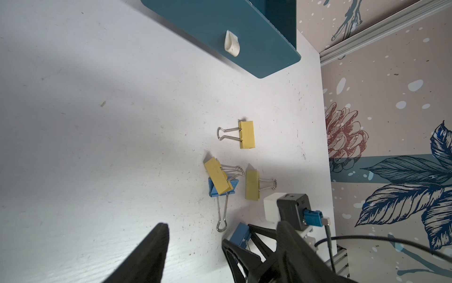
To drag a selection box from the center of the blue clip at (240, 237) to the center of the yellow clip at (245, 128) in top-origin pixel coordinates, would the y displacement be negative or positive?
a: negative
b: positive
a
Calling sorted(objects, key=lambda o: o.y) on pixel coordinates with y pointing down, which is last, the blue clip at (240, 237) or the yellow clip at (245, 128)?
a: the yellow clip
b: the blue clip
b
